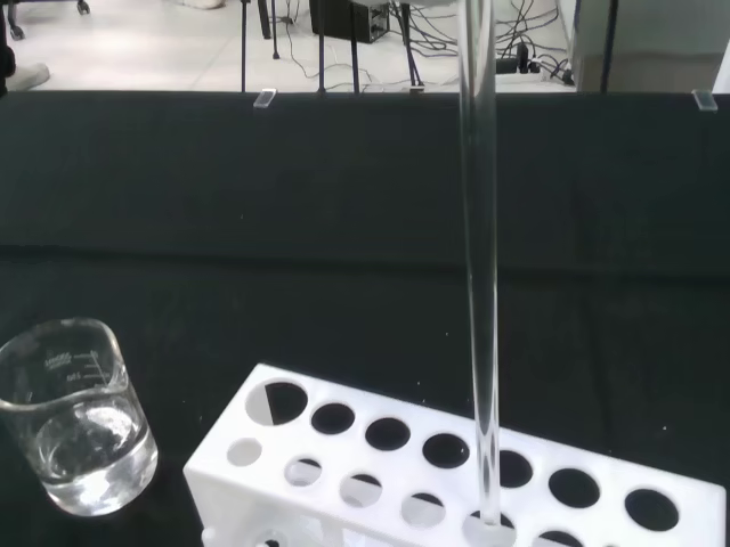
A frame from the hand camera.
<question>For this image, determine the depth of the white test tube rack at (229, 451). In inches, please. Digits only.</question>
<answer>12.9</answer>
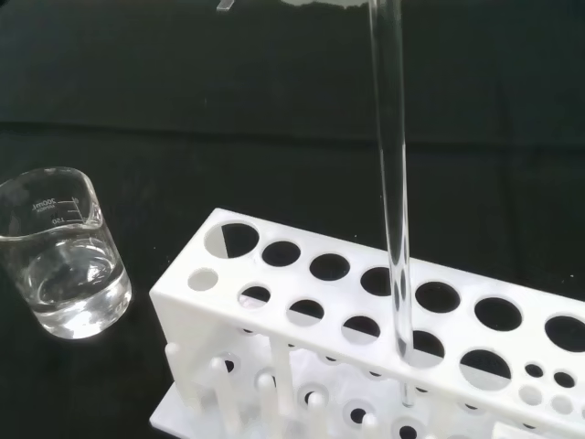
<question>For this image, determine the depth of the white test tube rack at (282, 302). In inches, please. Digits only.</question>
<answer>11.0</answer>
